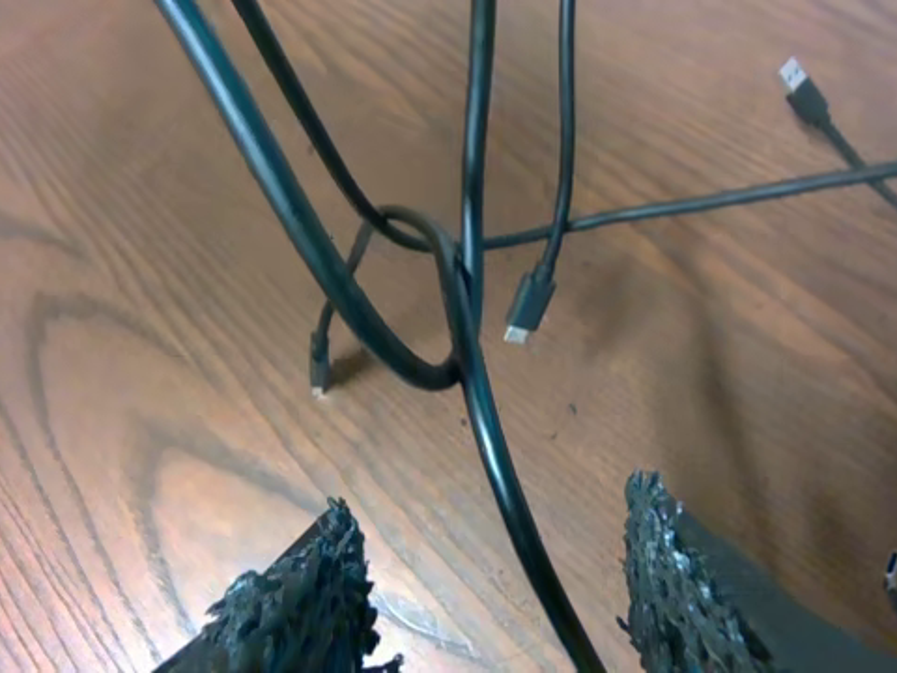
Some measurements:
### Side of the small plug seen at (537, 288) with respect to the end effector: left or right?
To line up with the small plug seen at (537, 288), the gripper must shift right.

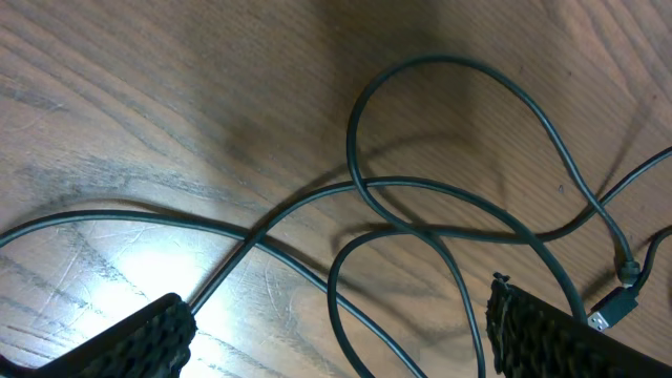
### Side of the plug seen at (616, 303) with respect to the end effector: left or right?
To line up with the plug seen at (616, 303), the gripper must shift right.

